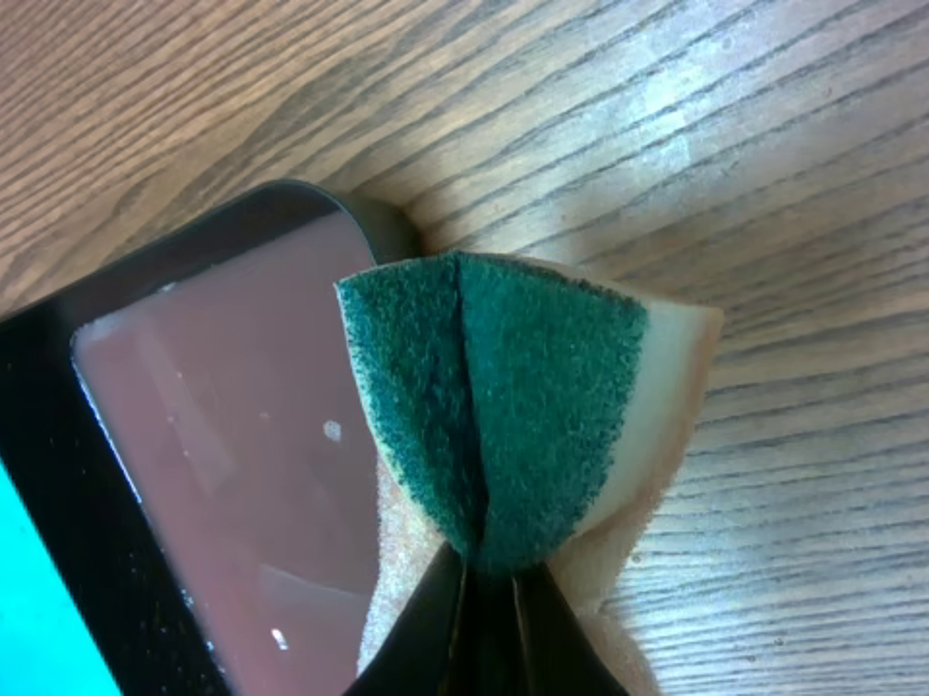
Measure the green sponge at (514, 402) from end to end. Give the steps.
Real span ≈ 4.1 cm
Edge pixels: (482, 256), (548, 552)
Apparent span = sqrt((548 - 482)^2 + (552 - 256)^2) = 303 px
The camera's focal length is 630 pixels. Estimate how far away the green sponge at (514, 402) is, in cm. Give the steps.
Depth = focal length * real span / apparent span = 630 * 4.1 / 303 = 8.5 cm
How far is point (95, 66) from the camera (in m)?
0.226
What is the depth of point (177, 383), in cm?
24.8
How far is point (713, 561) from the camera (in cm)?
19.7
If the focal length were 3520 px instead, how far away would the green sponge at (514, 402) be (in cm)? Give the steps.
Depth = focal length * real span / apparent span = 3520 * 4.1 / 303 = 47.6 cm
